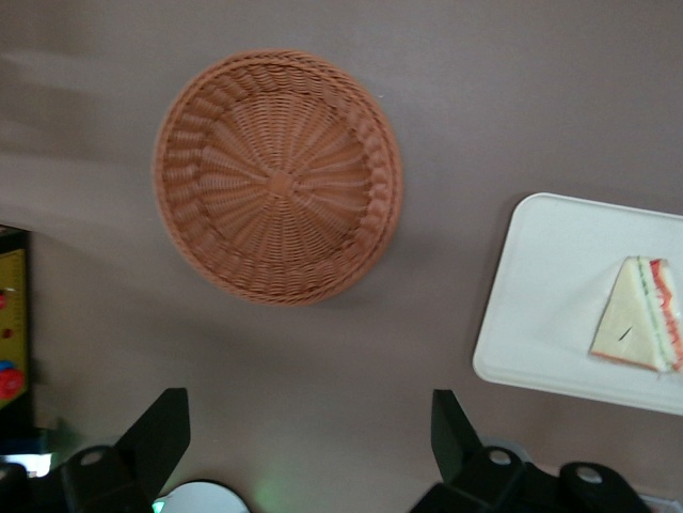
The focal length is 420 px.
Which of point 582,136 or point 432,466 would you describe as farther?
point 432,466

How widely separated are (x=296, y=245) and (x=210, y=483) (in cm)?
42.1

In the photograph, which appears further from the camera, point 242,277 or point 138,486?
point 242,277

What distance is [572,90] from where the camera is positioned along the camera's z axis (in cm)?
47.8

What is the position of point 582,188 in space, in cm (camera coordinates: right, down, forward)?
(29.2, -9.0, 50.6)

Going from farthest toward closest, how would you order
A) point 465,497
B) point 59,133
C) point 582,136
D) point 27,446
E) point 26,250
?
1. point 27,446
2. point 26,250
3. point 59,133
4. point 582,136
5. point 465,497

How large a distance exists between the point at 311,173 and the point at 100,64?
293 millimetres

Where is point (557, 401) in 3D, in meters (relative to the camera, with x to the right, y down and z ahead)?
(0.304, 0.198, 0.587)

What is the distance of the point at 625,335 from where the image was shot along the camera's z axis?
501 millimetres

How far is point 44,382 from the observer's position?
642 mm

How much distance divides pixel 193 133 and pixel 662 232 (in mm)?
589

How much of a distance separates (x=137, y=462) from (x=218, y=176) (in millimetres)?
455

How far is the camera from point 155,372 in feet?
2.044

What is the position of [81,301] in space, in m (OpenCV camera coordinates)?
(-0.383, 0.058, 0.600)

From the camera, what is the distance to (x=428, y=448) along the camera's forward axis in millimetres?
624

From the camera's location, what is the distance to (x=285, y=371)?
0.606m

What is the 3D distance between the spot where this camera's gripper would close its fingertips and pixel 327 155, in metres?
0.386

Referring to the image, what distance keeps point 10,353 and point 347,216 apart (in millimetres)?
510

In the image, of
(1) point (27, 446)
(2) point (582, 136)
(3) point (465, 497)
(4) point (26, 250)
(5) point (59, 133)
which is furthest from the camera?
(1) point (27, 446)

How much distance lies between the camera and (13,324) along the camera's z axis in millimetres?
573

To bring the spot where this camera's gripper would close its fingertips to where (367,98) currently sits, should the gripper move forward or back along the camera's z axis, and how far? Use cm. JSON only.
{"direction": "forward", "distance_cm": 27.8}

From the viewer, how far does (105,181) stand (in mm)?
549

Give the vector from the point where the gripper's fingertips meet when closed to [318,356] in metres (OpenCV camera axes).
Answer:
(-0.025, 0.083, 0.432)

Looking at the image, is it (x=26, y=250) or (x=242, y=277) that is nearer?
(x=242, y=277)

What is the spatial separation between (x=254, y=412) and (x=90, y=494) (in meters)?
0.574

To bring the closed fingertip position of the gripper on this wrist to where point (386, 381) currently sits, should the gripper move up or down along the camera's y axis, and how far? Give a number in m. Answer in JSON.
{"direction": "down", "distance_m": 0.119}

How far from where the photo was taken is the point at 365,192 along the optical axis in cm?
51.1
